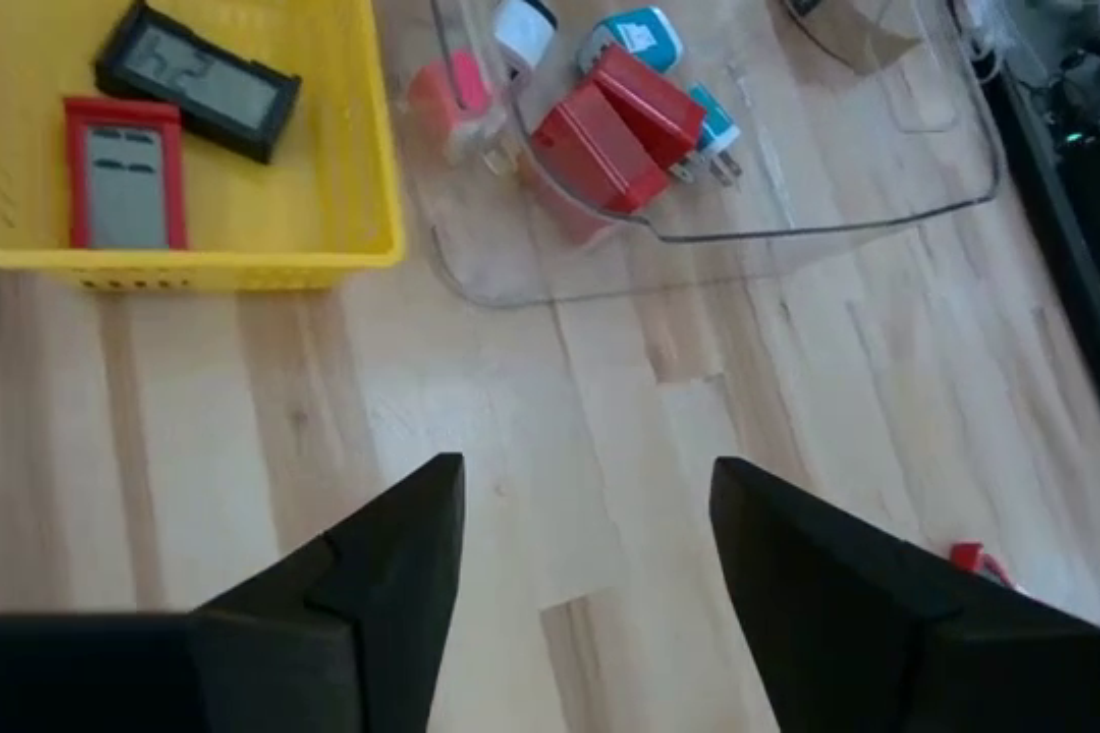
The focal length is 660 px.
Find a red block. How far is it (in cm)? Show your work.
Location: (656, 108)
Edges: (601, 56), (693, 148)
Span in pixels = √((693 − 601)² + (148 − 56)²) = 130 px
True span ≈ 5.7 cm
Depth = focal length × true span / span in pixels = 660 × 5.7 / 130 = 28.9 cm
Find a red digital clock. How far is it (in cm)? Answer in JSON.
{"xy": [123, 133], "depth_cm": 22.7}
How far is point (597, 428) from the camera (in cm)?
29.8
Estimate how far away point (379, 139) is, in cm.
22.2
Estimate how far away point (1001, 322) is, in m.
0.46
